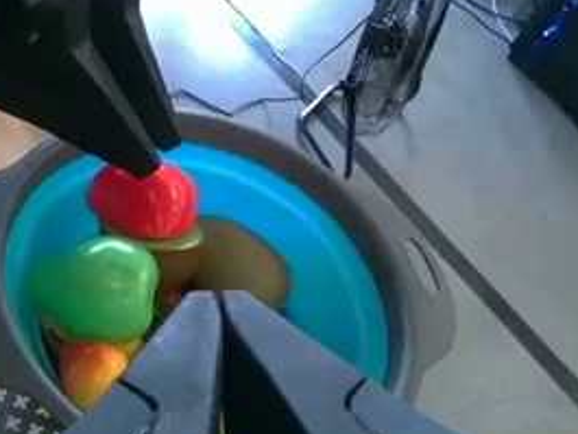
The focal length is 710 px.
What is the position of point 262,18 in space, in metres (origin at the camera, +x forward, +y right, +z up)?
(2.524, -0.099, 0.711)

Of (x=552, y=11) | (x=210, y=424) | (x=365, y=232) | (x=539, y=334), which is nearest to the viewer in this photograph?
(x=210, y=424)

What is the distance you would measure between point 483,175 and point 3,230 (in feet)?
7.388

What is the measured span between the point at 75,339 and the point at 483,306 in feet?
5.971

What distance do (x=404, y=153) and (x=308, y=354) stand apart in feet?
7.482

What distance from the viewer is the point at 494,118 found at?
2661 millimetres

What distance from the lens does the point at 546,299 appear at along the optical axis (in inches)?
83.74

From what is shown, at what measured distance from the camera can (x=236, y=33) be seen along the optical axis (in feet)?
7.876

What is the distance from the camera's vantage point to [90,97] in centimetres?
23.6

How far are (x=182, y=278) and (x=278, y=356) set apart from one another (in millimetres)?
260

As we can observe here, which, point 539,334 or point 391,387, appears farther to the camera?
point 539,334

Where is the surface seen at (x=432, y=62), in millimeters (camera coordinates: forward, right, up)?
(2775, 526, 586)

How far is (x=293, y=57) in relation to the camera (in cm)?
242.7

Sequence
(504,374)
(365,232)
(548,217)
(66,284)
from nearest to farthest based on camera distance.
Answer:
(66,284) < (365,232) < (504,374) < (548,217)

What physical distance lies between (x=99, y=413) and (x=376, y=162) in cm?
219.7

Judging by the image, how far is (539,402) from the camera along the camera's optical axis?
186.4cm

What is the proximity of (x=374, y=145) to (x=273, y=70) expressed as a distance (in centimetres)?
40.4

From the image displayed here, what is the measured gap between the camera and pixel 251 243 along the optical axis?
371mm

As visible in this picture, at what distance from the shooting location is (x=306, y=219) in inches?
15.36

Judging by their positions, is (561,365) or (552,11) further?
(552,11)

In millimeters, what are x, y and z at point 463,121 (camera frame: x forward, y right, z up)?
(2579, 588, 336)

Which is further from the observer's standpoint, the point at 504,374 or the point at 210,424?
the point at 504,374

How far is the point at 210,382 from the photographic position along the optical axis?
0.243ft
